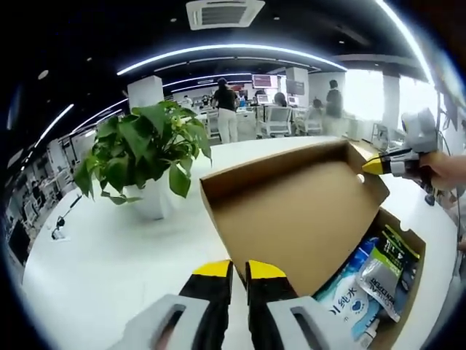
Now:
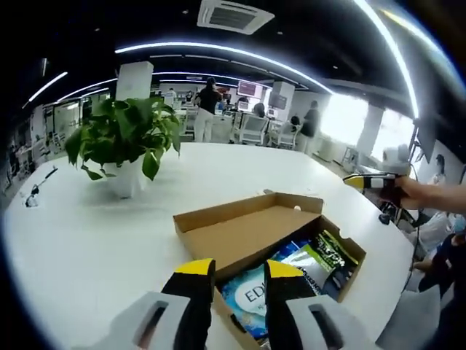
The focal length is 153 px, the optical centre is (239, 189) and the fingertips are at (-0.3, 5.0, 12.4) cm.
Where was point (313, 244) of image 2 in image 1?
[379, 246]
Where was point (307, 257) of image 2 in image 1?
[377, 264]
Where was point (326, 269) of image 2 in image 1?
[395, 273]
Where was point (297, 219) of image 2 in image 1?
[360, 217]
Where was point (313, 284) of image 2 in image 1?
[385, 294]
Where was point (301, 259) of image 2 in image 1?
[372, 267]
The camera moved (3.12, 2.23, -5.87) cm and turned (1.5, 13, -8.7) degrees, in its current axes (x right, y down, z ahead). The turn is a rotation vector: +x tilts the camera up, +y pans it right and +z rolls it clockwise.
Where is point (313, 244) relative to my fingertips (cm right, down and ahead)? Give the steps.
Same point in image 1: (379, 246)
Lens distortion: too large to triangulate
Depth by eye ≈ 25.8 cm
Right of the camera ≈ 14.2 cm
Down from the camera ≈ 10.6 cm
Offset = (right, down, depth) - fingertips = (14.2, 10.6, 25.8) - (-0.3, 5.0, 12.4) = (14.5, 5.6, 13.4) cm
Between the fingers? no
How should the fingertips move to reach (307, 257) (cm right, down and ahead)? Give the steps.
Same point in image 1: (377, 264)
Lens distortion: too large to triangulate
Depth by eye ≈ 23.0 cm
Right of the camera ≈ 11.8 cm
Down from the camera ≈ 11.9 cm
Offset = (right, down, depth) - fingertips = (11.8, 11.9, 23.0) - (-0.3, 5.0, 12.4) = (12.1, 6.9, 10.6) cm
Between the fingers? no
